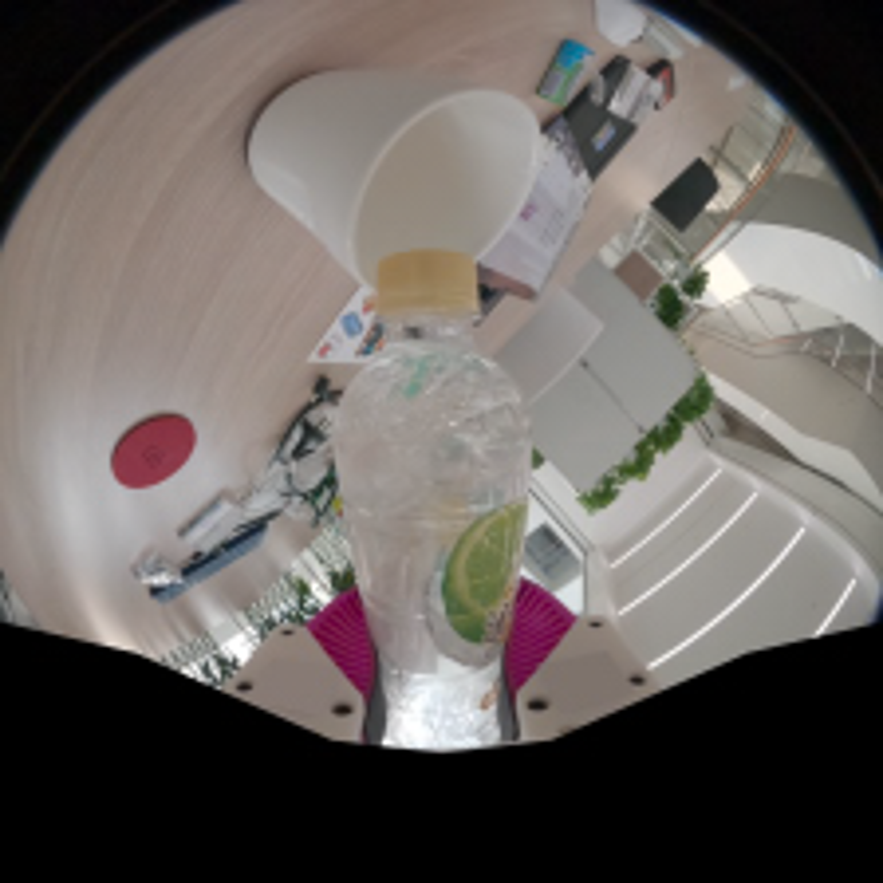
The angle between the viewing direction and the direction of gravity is 83 deg.
